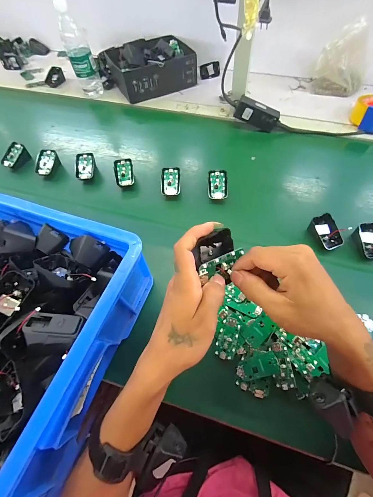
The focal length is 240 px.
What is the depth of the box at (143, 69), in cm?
78.6
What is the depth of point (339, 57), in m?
0.65
